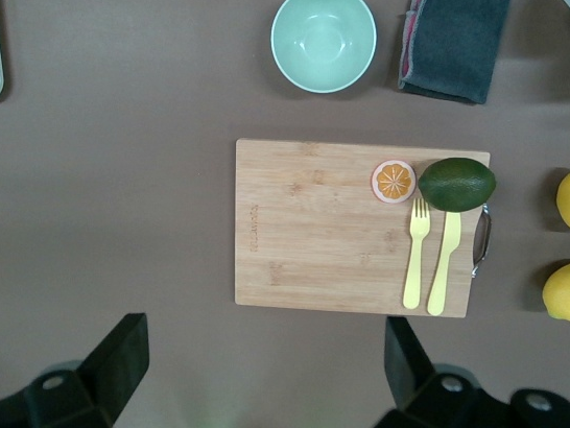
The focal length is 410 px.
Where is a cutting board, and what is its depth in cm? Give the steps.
Position in the image: (315, 223)
Edges: (355, 311), (363, 145)
Size in pixels = sqrt((363 - 355)^2 + (311 - 145)^2) = 166 px
True size: about 23.8 cm
Depth = focal length * true size / size in pixels = 410 * 23.8 / 166 = 58.8 cm
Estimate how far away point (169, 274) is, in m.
0.587
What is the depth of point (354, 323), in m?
0.586
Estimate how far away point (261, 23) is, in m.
0.509
